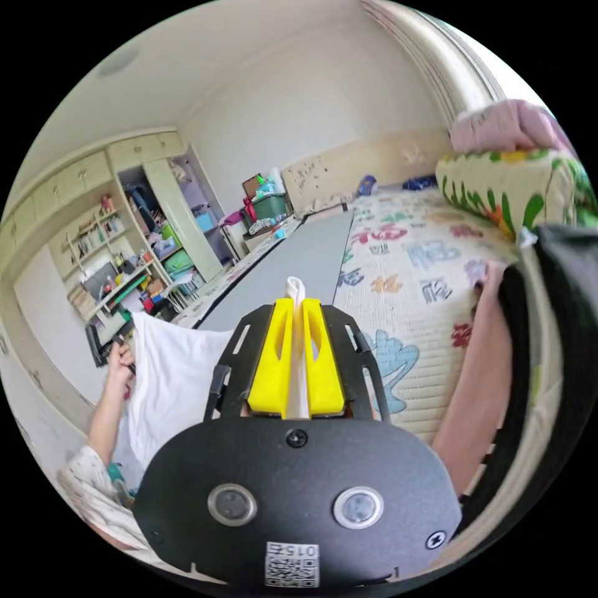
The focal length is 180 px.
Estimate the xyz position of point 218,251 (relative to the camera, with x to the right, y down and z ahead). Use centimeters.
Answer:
(-206.8, -137.8, 420.5)

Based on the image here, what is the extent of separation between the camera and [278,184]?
2890mm

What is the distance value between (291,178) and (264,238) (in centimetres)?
131.4

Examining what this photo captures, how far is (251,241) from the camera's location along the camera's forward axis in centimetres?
299.3

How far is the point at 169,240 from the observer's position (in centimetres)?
300.8

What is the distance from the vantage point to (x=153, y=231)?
2824mm

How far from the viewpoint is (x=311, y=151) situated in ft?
7.928

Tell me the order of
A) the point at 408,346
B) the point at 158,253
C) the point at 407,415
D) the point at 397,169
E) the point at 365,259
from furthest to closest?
the point at 158,253 > the point at 397,169 > the point at 365,259 > the point at 408,346 > the point at 407,415

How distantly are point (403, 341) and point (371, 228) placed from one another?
897mm

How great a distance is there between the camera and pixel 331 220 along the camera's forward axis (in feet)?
5.420

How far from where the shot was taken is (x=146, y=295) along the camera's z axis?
293.3 cm

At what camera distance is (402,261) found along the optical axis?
57.5cm

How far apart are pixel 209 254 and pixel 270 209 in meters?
1.918

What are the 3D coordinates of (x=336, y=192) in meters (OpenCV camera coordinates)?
(0.670, -1.926, 2.664)

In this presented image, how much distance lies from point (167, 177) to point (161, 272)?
87.48 inches

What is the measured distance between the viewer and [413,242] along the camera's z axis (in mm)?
666

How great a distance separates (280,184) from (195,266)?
249.0 cm

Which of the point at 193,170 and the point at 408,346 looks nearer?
the point at 408,346

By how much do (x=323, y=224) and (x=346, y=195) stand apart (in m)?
1.352

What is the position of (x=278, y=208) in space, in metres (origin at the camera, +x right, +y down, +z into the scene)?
(-0.348, -1.730, 2.931)

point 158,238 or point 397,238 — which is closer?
point 397,238

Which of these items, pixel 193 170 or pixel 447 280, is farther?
pixel 193 170

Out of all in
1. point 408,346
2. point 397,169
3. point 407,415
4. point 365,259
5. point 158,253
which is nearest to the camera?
point 407,415
